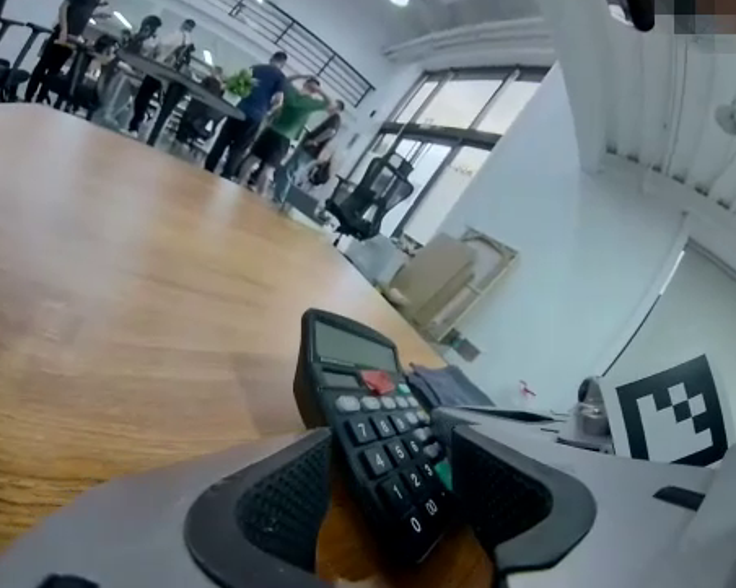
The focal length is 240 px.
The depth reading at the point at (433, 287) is 2.50 m.
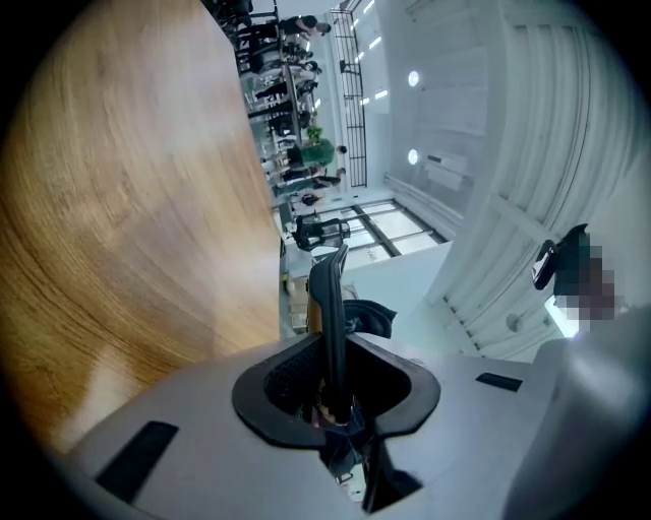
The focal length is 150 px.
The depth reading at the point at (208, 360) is 0.15 m.
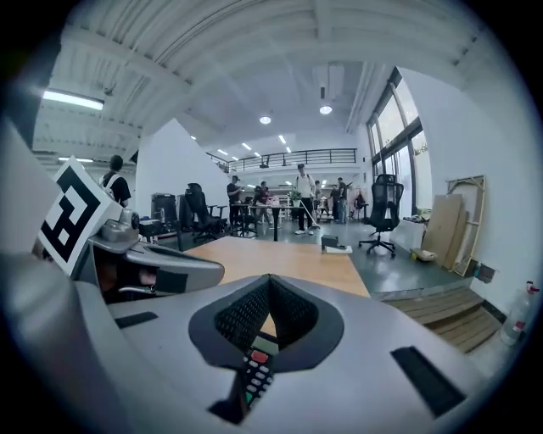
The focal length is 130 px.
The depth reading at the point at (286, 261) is 0.67 m.
